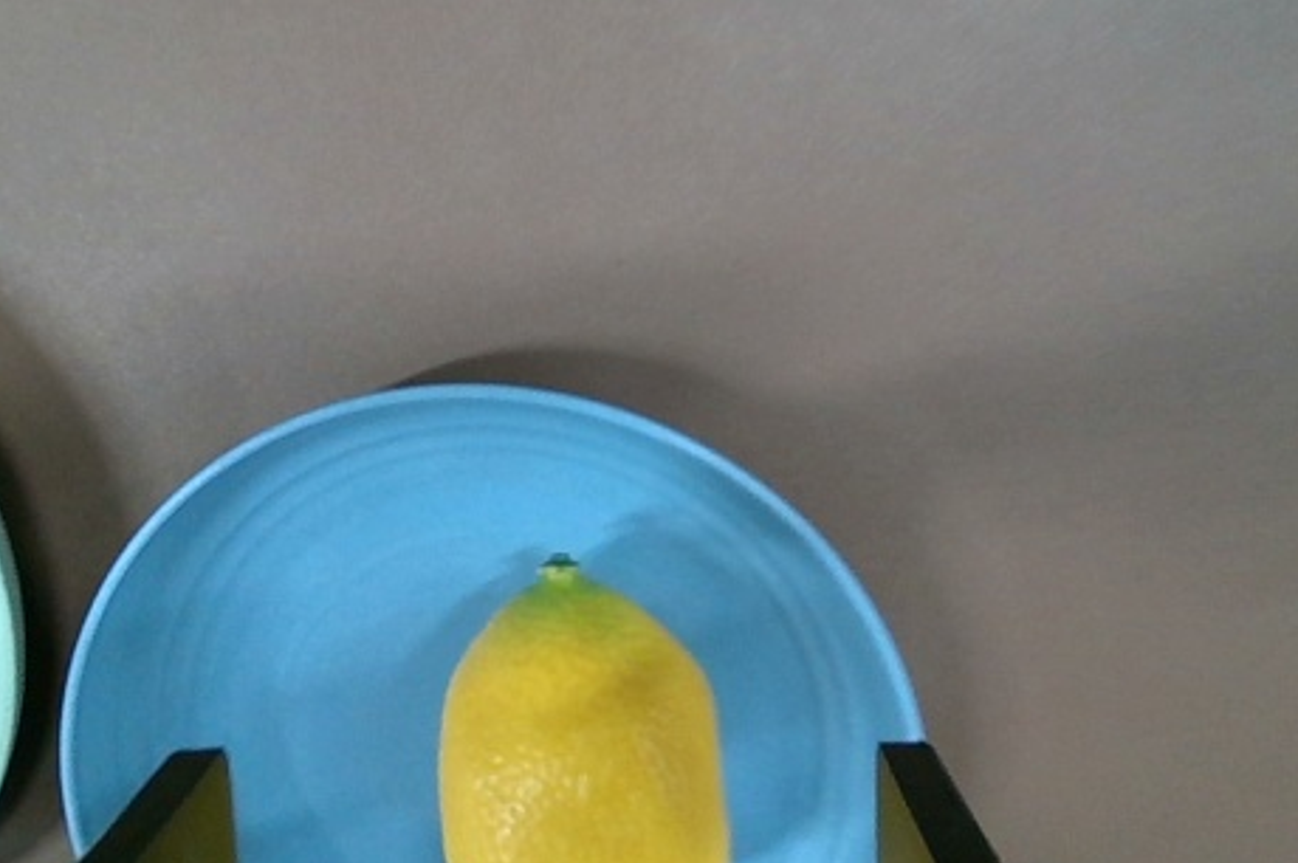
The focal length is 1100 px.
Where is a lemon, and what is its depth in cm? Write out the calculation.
Location: (582, 810)
Endpoints: (441, 793), (722, 765)
Size in the image = √((722 − 441)² + (793 − 765)²) = 282 px
Real size ≈ 5.5 cm
Distance from the camera = focal length × real size / size in the image = 1100 × 5.5 / 282 = 21.5 cm
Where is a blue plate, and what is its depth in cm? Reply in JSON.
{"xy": [286, 613], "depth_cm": 24.9}
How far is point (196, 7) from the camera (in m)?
0.237
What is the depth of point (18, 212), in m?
0.247
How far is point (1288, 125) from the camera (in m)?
0.229
